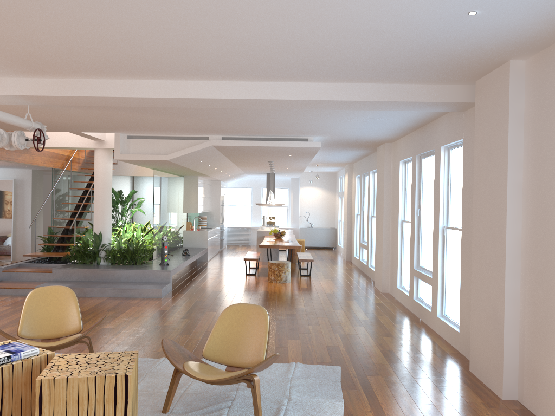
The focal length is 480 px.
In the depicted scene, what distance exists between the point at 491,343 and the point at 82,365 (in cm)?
332

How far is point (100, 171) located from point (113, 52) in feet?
18.4

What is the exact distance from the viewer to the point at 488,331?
4.25 m

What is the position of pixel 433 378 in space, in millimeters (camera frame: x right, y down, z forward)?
(1433, 1573, 4421)

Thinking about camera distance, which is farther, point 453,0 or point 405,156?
point 405,156

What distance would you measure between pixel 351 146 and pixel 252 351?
20.1 ft

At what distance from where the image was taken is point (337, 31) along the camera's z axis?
132 inches

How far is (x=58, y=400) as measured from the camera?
9.47 ft

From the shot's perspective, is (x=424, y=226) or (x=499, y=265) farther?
(x=424, y=226)

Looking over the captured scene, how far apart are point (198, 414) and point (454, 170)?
406 centimetres

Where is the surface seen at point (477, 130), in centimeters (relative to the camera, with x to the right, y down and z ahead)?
(190, -73, 456)

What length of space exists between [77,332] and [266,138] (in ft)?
15.0

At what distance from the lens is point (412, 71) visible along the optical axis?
4329mm

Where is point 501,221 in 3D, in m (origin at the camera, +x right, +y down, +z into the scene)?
(1.88, 0.12, 4.05)

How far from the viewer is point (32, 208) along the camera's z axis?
40.7ft

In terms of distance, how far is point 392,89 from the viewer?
477 centimetres

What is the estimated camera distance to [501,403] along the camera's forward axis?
3.90 m

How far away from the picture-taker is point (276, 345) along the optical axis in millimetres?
5362

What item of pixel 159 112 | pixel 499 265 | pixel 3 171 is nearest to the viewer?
pixel 499 265

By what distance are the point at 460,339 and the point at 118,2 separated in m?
4.61

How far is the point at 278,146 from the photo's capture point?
7923mm

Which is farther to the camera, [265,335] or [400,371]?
[400,371]

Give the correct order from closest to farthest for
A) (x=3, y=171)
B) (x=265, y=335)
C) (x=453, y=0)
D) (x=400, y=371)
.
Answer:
(x=453, y=0) → (x=265, y=335) → (x=400, y=371) → (x=3, y=171)
